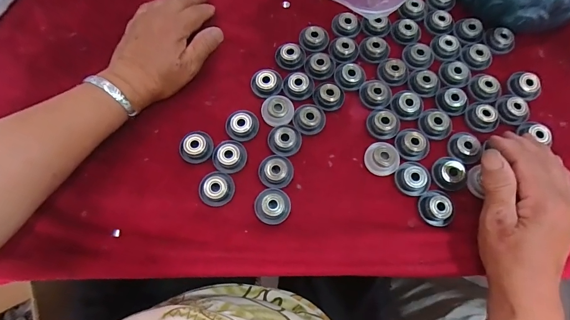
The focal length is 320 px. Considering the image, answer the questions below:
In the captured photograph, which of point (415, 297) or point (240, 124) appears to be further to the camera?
point (415, 297)

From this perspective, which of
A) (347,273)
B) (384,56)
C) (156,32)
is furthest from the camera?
(384,56)

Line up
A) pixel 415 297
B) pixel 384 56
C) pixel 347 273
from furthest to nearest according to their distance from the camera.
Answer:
pixel 415 297
pixel 384 56
pixel 347 273

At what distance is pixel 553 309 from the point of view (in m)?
0.241

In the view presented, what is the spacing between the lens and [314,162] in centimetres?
31.6

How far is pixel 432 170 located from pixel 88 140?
0.318m

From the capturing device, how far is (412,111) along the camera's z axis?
1.077 feet

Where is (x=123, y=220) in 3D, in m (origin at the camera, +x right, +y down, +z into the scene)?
(-0.156, 0.058, 0.303)

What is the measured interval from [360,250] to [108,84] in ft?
0.915

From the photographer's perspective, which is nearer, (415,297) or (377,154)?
(377,154)

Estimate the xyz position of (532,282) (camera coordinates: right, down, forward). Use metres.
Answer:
(0.185, 0.092, 0.236)

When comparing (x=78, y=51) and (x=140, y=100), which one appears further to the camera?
(x=78, y=51)

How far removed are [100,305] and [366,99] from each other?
16.17 inches

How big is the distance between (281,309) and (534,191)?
0.247 metres

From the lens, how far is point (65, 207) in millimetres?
301

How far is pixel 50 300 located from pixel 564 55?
3.056 feet

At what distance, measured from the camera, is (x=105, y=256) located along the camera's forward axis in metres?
0.292

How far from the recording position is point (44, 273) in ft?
0.956

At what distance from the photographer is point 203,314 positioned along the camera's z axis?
25.1 cm

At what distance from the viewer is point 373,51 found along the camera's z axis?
1.144ft

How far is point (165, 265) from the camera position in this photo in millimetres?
290

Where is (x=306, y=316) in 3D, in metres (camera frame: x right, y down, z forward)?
(0.028, 0.198, 0.397)

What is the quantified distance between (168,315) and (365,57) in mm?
317
